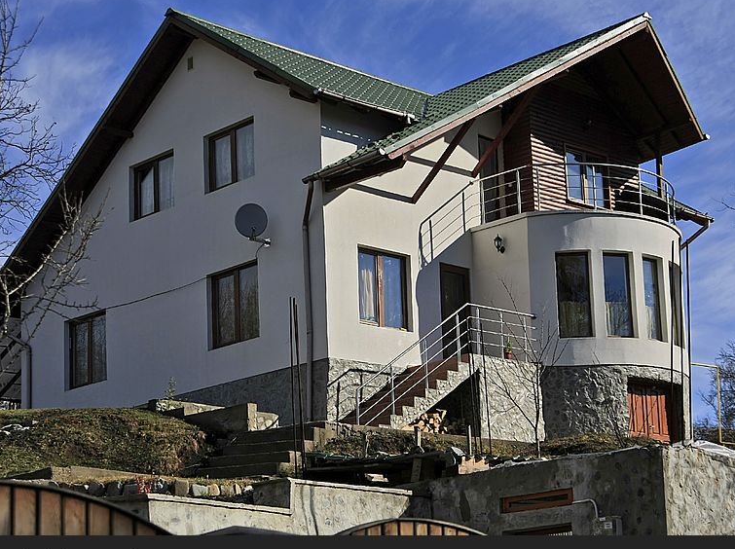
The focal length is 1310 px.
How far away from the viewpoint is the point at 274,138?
2387 centimetres

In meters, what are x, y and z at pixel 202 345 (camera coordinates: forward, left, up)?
(24.45, 3.09, -1.32)

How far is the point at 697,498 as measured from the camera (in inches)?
539

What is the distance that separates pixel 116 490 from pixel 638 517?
5847 millimetres

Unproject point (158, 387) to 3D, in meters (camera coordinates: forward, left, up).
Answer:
(25.18, 4.03, -2.18)

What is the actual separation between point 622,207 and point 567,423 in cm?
644

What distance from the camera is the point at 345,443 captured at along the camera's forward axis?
63.0 feet

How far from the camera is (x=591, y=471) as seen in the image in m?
13.9

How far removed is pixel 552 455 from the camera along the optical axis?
1959cm

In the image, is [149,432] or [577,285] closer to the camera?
[149,432]

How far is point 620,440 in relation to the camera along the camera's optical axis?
825 inches

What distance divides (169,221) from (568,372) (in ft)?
27.2

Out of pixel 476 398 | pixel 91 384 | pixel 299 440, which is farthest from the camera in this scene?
pixel 91 384

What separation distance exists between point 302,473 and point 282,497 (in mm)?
3038

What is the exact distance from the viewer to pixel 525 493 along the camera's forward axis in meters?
14.4

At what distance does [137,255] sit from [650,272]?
10.1m

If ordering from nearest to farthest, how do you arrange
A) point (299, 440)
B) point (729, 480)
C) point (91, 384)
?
point (729, 480)
point (299, 440)
point (91, 384)

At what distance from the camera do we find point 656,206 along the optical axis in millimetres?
29734

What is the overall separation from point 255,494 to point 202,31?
41.1 feet

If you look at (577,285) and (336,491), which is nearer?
(336,491)

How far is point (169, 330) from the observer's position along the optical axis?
82.7 feet

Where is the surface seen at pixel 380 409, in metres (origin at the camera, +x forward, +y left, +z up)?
(21.57, -0.21, -2.22)
